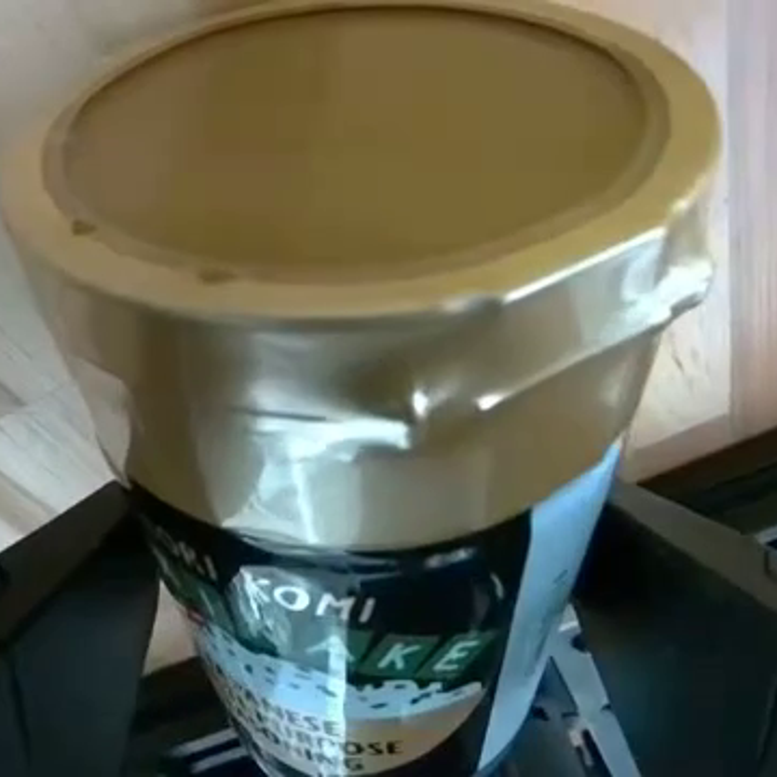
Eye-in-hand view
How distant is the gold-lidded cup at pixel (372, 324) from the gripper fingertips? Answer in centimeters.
6.6 cm
